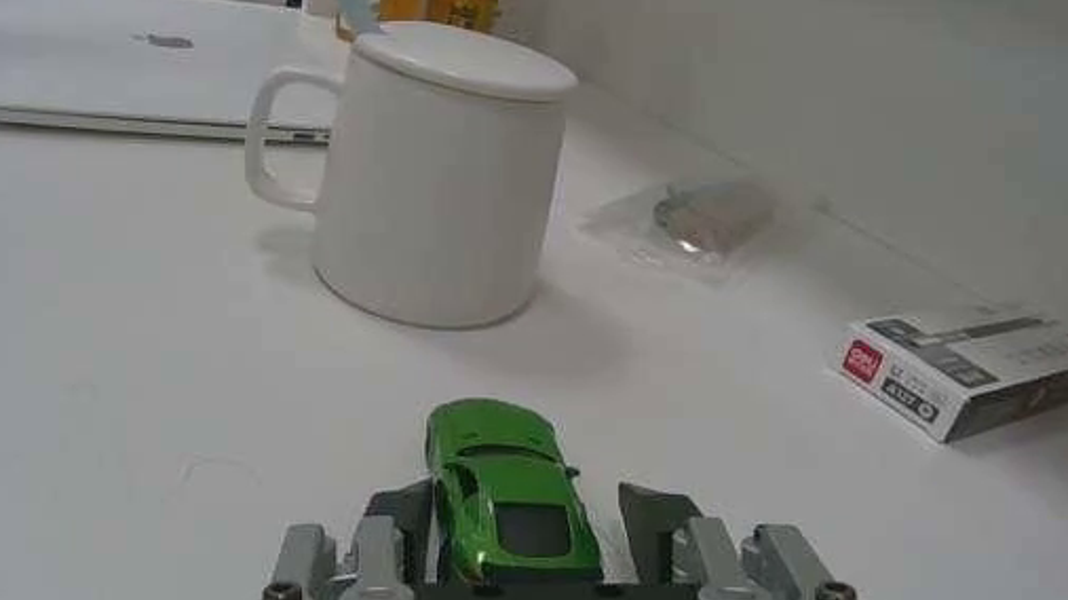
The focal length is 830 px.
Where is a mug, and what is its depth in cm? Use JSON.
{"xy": [446, 180], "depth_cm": 28.6}
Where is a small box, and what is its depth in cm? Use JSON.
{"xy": [976, 370], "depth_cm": 32.7}
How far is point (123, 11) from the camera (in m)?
0.62
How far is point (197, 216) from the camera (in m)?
0.36
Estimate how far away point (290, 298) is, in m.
0.31
